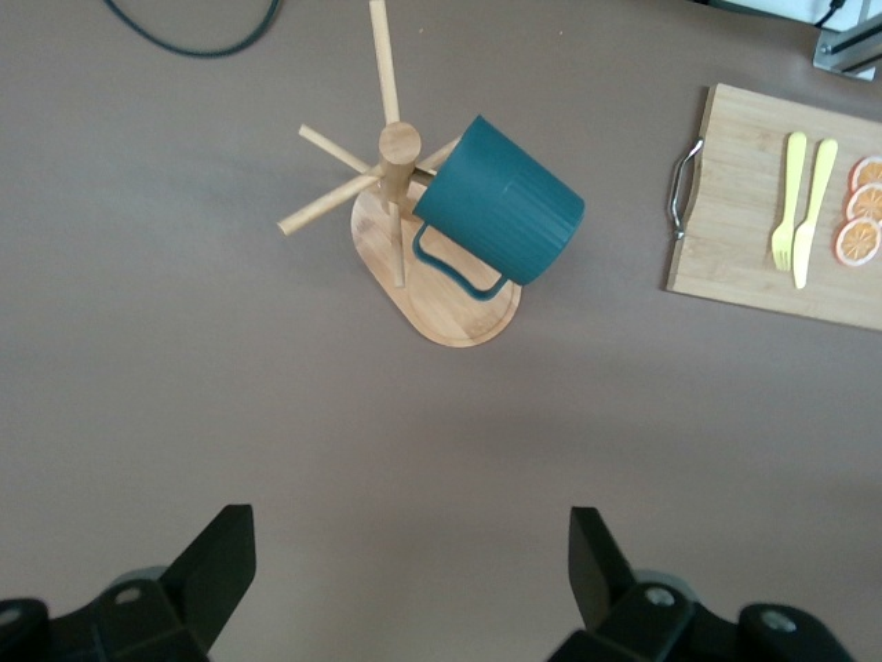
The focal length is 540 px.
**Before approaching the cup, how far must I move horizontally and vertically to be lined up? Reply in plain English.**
Move the gripper 3.9 centimeters right and 13.3 centimeters up.

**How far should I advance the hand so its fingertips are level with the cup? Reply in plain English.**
About 18.4 centimeters, forward only.

